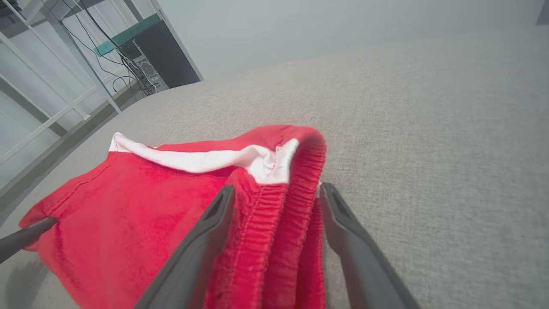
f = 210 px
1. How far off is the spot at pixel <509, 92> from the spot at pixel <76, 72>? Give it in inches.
79.4
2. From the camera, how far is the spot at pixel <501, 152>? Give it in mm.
119
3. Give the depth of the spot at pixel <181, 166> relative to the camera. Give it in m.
0.195
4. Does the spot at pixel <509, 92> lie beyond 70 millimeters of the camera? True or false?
true
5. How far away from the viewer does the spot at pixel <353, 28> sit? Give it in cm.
52.2
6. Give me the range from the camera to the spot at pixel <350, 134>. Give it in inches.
6.8
